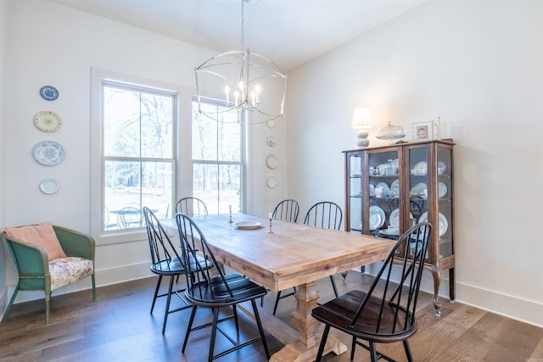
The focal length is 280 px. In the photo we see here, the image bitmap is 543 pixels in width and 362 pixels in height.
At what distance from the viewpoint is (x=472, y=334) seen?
2.15 m

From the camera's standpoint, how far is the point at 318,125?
4.25m

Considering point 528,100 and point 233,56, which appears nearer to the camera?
point 528,100

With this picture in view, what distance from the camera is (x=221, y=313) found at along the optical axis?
2.51 metres

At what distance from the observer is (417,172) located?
9.03 feet

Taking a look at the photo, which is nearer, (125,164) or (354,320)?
(354,320)

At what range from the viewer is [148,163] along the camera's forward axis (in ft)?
11.8

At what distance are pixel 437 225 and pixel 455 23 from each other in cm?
197

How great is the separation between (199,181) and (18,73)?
2.19 m

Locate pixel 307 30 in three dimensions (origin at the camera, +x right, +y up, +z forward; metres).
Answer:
(0.45, 1.87, 3.52)

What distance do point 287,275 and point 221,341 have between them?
1.07 meters

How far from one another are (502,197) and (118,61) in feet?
13.8

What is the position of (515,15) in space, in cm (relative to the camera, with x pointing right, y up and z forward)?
(207, 140, 241)

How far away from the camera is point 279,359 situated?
1.74 metres

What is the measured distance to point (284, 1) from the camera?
2967mm

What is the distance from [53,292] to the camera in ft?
9.57

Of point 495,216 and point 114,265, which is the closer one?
point 495,216

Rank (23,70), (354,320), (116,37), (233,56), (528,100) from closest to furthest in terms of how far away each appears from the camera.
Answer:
(354,320) → (528,100) → (23,70) → (116,37) → (233,56)

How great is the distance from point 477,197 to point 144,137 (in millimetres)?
3712

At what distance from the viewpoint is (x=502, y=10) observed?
8.12ft

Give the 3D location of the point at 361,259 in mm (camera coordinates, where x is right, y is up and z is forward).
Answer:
(546, -477, 1718)

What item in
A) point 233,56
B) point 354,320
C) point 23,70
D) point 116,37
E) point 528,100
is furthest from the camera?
point 233,56

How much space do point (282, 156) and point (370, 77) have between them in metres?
1.88
